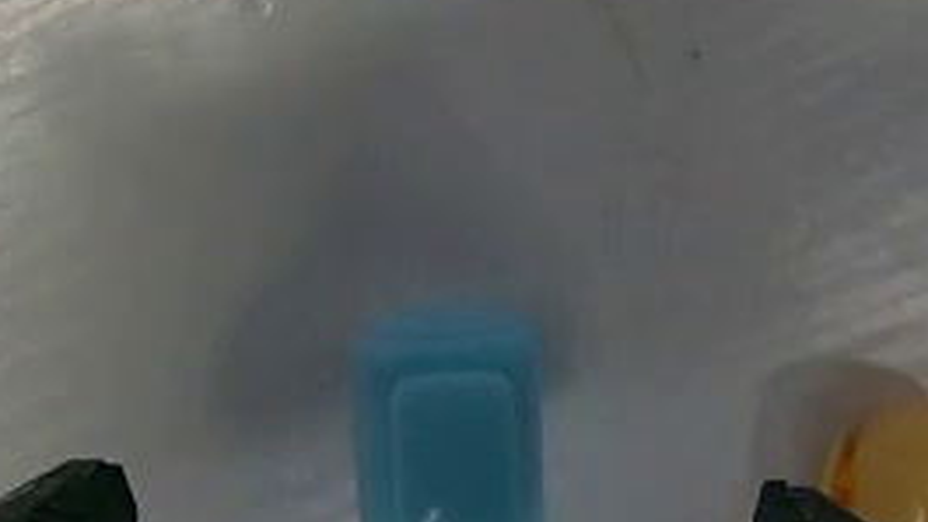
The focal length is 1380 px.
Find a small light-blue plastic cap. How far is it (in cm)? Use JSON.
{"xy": [453, 373], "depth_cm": 16.9}
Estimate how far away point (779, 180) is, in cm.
18.1
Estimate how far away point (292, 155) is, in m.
0.173
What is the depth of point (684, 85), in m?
0.176
